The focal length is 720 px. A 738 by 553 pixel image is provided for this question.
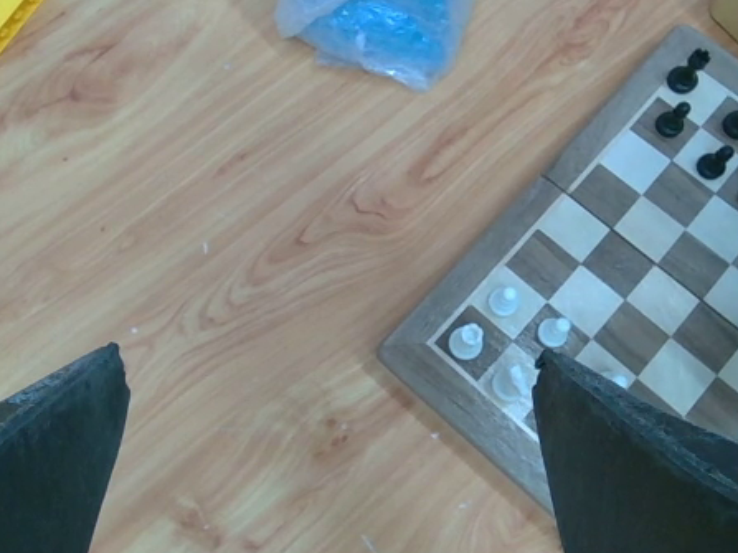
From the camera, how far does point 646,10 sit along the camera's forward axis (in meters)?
0.485

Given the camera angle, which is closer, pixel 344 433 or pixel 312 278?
pixel 344 433

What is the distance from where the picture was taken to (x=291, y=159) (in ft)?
1.469

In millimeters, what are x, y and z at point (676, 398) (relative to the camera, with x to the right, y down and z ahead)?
(162, 65, 383)

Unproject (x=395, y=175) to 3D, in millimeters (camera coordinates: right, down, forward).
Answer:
(16, -62, 446)

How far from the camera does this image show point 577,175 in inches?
16.53

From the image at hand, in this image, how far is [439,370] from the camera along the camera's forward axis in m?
0.385

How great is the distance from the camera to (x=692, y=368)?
38.8 cm

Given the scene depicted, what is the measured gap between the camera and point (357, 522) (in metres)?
0.386

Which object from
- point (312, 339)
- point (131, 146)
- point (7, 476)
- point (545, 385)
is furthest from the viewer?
point (131, 146)

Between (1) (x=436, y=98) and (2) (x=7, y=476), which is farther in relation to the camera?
(1) (x=436, y=98)

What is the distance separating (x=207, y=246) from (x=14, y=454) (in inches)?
13.51

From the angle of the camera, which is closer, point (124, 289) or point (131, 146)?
point (124, 289)

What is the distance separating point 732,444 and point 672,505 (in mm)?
15

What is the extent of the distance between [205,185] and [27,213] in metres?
0.112

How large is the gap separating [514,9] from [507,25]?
0.014m

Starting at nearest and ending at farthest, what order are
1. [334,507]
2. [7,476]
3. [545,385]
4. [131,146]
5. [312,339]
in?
[7,476]
[545,385]
[334,507]
[312,339]
[131,146]

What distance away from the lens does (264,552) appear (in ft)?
1.246

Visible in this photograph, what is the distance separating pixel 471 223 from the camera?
1.436 feet

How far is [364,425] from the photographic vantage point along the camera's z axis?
40.1 centimetres

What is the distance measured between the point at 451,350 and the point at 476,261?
0.175 feet

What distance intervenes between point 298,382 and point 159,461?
8.9cm

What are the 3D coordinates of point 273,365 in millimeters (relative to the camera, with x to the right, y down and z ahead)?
(-55, 51, 410)
